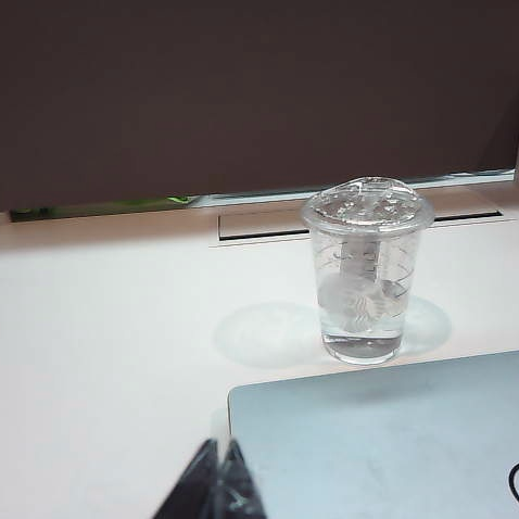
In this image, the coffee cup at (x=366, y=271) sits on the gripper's right.
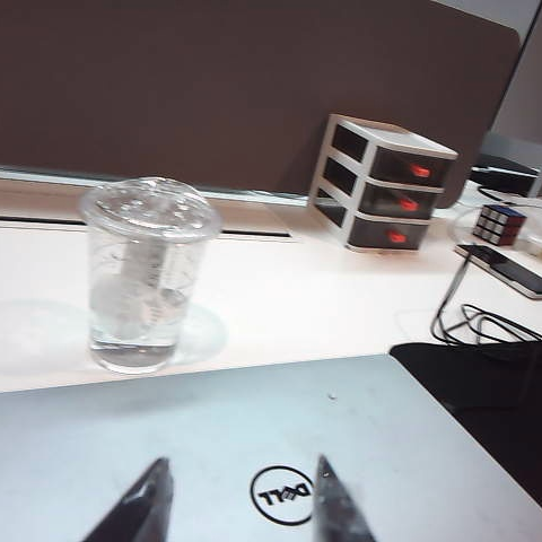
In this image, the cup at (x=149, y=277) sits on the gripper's left.
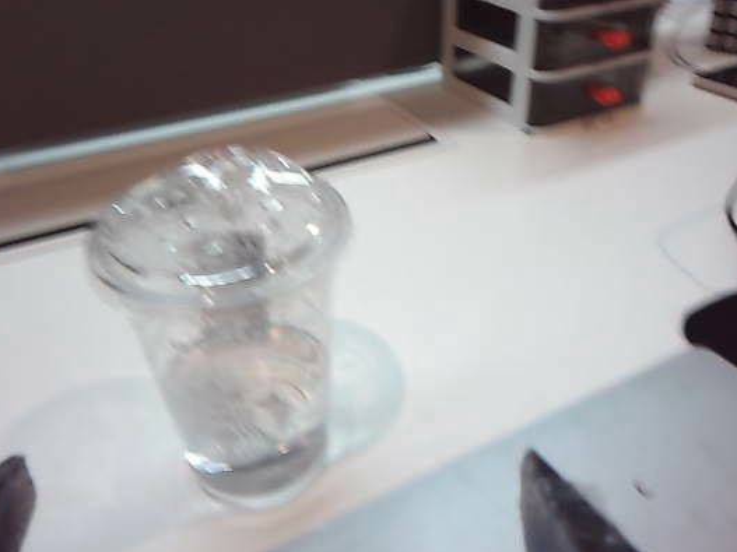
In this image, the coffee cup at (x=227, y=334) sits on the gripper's left.
